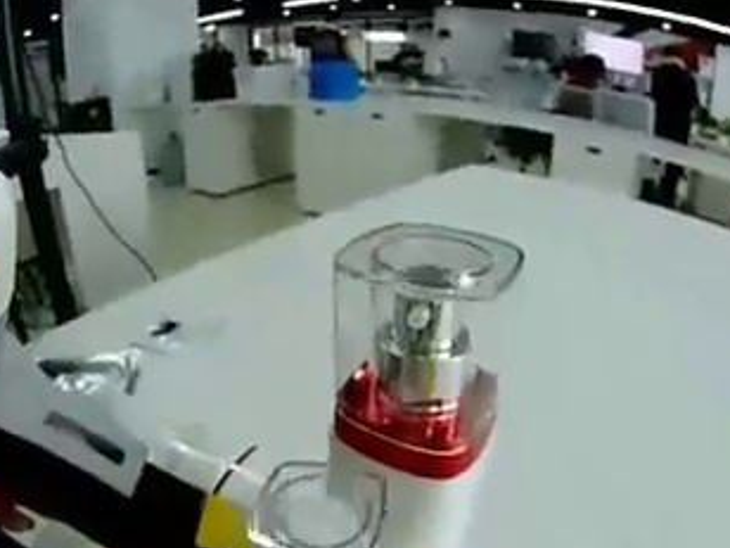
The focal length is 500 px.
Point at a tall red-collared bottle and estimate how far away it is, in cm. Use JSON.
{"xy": [415, 399], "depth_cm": 11.3}
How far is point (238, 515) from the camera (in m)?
0.153
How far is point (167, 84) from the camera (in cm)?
373.3
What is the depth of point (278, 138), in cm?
356.2
